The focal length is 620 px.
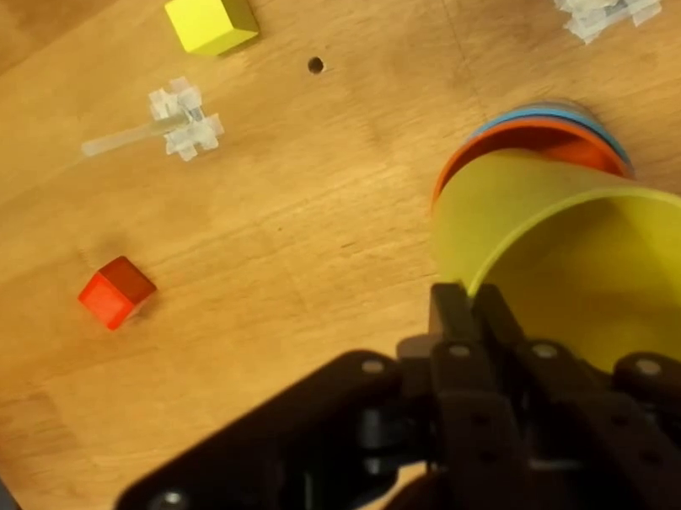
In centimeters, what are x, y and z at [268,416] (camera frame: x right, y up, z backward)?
(-1.2, -2.7, -10.5)

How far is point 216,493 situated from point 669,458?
0.213 ft

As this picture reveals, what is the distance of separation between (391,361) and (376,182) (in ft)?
0.843

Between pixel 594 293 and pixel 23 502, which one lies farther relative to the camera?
pixel 23 502

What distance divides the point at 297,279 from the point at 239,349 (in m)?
0.084

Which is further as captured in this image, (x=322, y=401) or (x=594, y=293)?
(x=594, y=293)

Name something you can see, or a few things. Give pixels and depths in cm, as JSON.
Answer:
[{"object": "yellow cup", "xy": [609, 284], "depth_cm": 21.6}, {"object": "red block", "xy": [118, 293], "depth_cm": 44.6}]

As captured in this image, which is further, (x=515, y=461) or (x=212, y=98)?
(x=212, y=98)

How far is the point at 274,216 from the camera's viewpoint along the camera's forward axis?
407 mm

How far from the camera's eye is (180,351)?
488 mm

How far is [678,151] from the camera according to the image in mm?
307

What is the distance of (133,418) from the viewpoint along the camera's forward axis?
543 mm

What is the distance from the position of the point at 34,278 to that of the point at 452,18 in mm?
391

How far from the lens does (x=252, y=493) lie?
0.291 ft

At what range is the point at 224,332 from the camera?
0.464 metres

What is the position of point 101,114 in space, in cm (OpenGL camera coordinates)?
(-16.2, 9.6, -42.2)

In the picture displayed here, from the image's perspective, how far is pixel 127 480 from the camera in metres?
0.582

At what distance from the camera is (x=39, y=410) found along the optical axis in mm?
584
